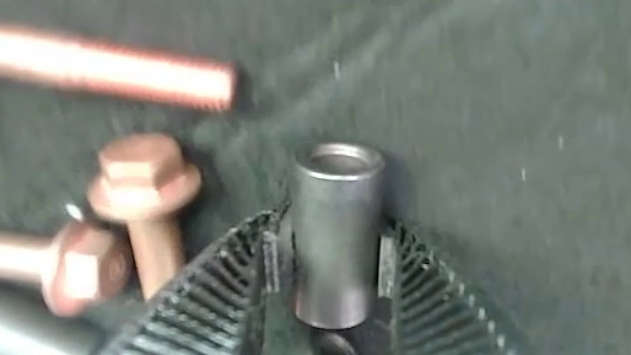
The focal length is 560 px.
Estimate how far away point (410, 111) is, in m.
0.14
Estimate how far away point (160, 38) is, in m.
0.14
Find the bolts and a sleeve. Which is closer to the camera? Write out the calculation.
Bolts: pixel (140, 184), depth: about 13.9 cm
Sleeve: pixel (338, 197), depth: about 11.8 cm
Compare the depths: 11.8 < 13.9
Closer: sleeve
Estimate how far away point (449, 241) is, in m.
0.15
